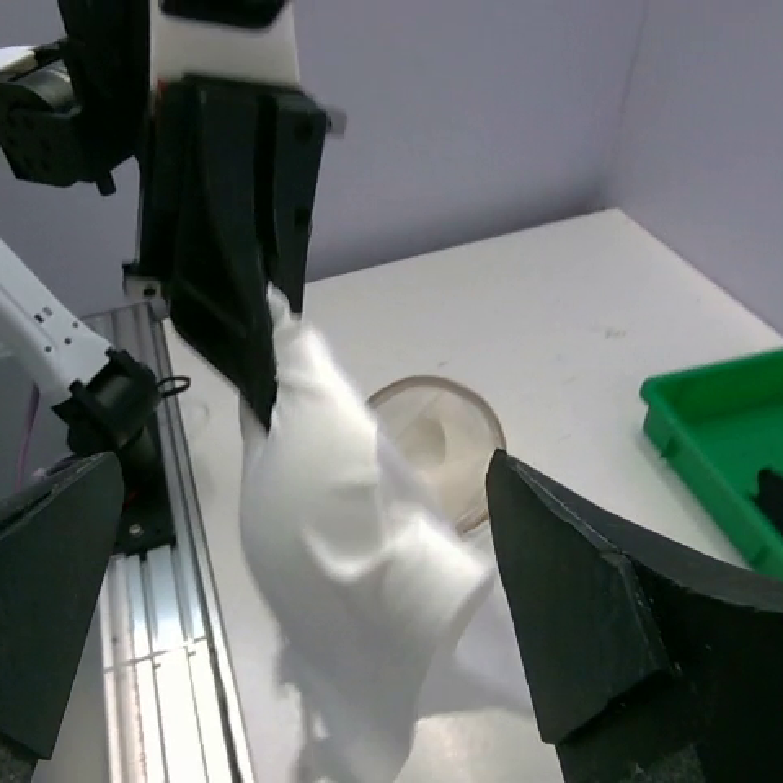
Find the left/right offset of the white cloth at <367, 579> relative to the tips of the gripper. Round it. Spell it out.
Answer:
Right: two centimetres
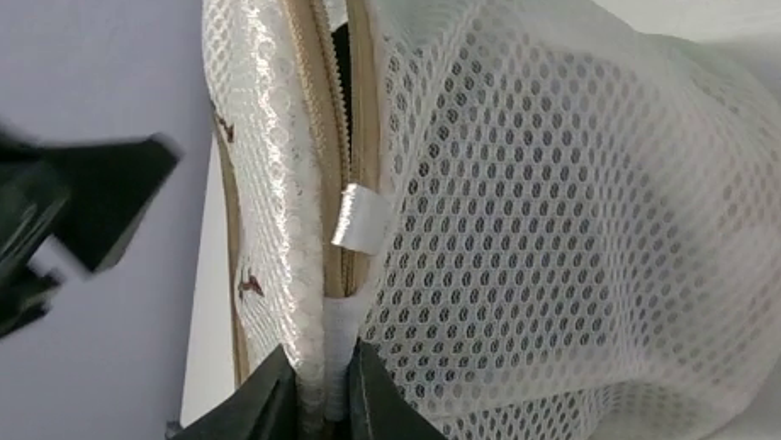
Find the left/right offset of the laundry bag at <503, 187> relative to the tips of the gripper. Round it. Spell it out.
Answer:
Right: four centimetres
